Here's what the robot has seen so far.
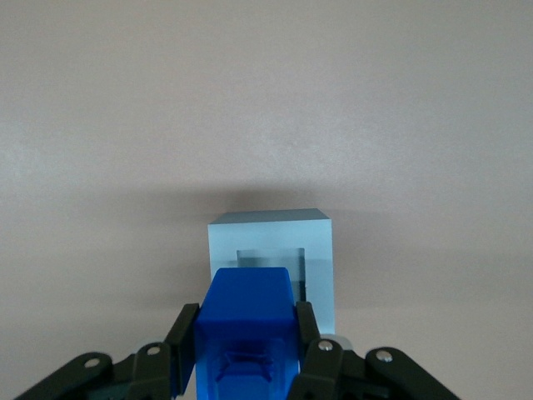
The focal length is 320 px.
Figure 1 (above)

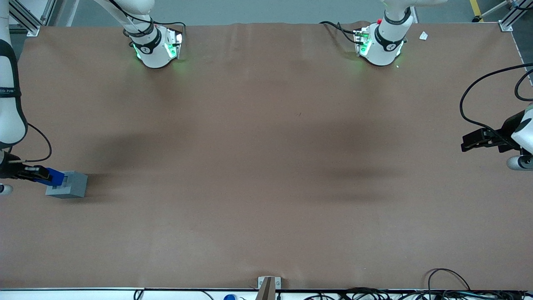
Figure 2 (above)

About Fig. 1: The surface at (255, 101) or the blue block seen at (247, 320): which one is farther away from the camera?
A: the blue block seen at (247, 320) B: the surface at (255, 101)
B
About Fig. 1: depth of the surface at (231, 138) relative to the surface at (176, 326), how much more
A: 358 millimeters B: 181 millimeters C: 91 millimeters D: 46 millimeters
B
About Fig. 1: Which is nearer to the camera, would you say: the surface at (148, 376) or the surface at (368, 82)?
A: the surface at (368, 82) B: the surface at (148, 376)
B
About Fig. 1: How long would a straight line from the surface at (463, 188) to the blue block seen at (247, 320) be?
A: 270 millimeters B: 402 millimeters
A
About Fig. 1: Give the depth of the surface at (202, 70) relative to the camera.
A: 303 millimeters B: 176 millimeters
A
